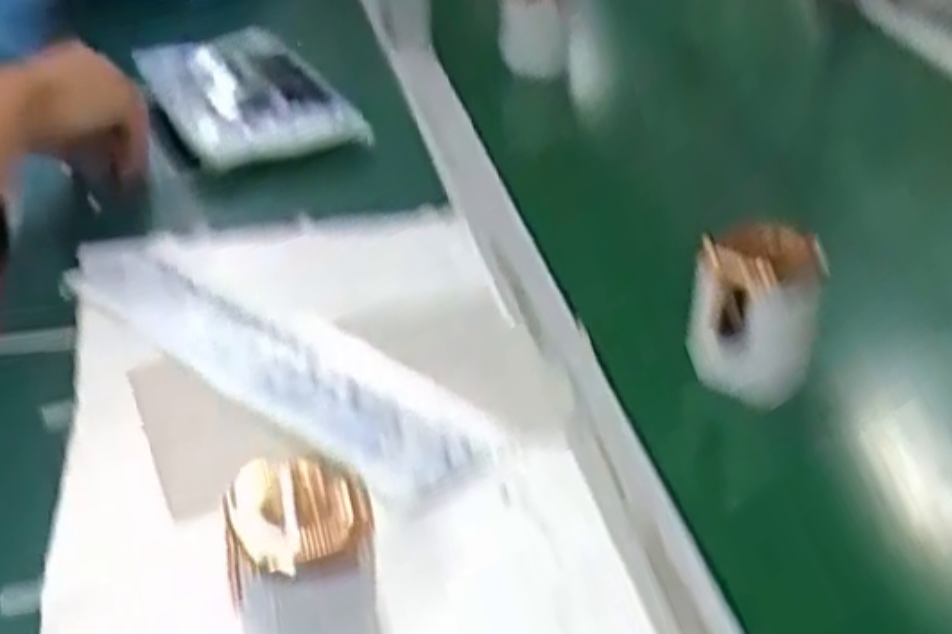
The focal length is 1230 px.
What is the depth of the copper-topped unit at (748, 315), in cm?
63.6
